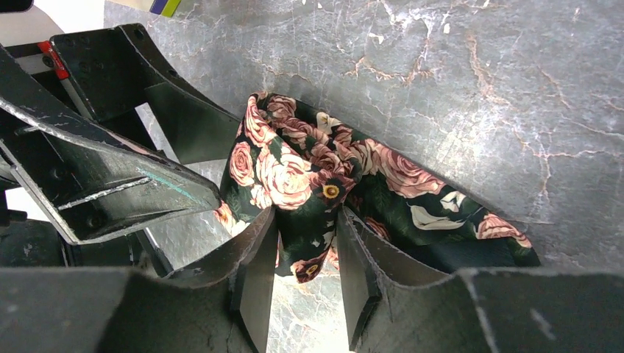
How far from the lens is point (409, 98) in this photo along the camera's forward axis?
5.71 inches

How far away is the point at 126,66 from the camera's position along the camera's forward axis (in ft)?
0.68

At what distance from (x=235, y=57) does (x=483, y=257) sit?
0.672ft

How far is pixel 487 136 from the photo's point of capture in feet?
0.41

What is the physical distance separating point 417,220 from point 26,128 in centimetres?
18.3

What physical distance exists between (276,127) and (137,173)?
71mm

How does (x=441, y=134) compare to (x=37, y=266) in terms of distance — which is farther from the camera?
(x=37, y=266)

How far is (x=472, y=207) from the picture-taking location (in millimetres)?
122

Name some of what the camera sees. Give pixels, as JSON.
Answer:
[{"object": "floral tie", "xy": [295, 169]}]

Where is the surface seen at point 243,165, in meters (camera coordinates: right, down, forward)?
(-0.033, -0.006, 0.156)

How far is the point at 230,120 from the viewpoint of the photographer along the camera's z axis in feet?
0.69

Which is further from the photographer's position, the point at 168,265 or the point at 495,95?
the point at 168,265

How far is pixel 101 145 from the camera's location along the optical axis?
145 millimetres

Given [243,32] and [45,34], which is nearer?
[45,34]

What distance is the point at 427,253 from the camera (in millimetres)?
134

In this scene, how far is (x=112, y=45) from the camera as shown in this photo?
0.656ft

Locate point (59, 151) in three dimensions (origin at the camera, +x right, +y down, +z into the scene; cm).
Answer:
(-12.5, -1.3, 15.7)

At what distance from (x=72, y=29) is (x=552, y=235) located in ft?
2.06
